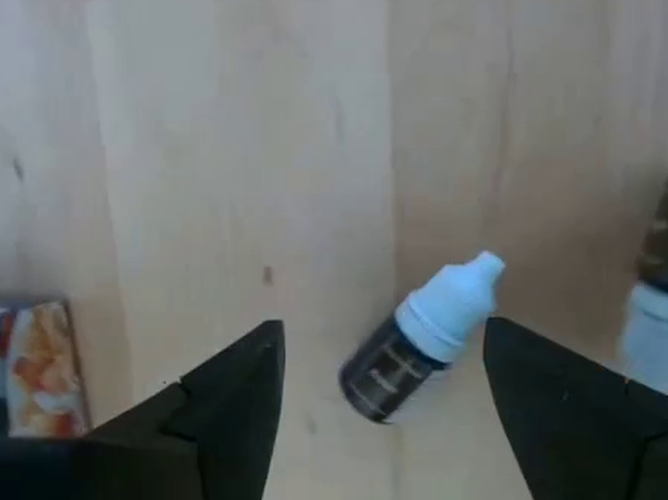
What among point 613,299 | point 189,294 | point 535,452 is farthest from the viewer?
point 189,294

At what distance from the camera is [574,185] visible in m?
0.11

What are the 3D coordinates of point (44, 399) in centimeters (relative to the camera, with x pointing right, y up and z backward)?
(-9.6, -4.9, -15.9)

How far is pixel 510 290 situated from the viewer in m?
0.12

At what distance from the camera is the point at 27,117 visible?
0.524 feet

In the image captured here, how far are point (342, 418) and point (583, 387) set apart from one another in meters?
0.08

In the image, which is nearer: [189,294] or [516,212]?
[516,212]

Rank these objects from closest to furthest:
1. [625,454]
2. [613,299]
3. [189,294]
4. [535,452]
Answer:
1. [625,454]
2. [535,452]
3. [613,299]
4. [189,294]

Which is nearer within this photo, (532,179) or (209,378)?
(209,378)

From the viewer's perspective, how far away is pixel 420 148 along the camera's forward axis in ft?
0.38

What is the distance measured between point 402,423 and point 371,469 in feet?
0.06

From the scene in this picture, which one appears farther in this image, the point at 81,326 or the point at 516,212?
the point at 81,326

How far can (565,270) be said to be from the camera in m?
0.11

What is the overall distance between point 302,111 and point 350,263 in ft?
0.14

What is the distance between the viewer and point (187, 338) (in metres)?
0.15

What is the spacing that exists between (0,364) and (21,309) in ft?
0.06

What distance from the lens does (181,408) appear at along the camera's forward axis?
0.219 feet

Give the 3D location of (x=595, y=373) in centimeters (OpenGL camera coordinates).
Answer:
(4.2, -2.0, -7.6)

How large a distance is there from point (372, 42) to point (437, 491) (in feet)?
0.39

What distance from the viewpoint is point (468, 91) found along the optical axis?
0.11 m

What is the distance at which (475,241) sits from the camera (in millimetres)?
116

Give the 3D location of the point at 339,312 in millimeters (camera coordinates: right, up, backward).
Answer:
(2, -17, -132)

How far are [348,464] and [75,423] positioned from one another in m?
0.10
